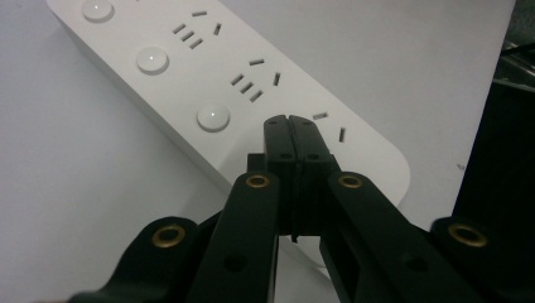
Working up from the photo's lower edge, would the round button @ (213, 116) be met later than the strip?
no
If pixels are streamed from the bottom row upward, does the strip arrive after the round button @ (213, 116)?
yes
